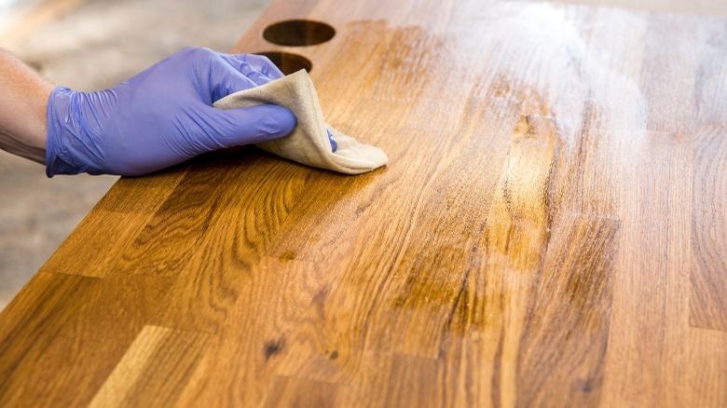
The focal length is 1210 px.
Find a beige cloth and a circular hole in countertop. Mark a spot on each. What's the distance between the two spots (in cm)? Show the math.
Beige cloth: pixel (308, 128), depth ≈ 90.0 cm
Circular hole in countertop: pixel (298, 33), depth ≈ 116.4 cm
Difference in the image plane ≈ 11.0 cm
Depth difference = 116.4 - 90.0 = 26.4 cm
Straight-line distance = √(difference in the image plane² + depth difference²) = √(11.0² + 26.4²) = 28.6 cm
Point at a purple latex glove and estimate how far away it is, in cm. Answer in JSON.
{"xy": [161, 115], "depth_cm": 91.3}
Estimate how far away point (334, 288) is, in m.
0.81
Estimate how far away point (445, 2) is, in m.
1.19
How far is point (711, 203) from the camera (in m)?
0.88
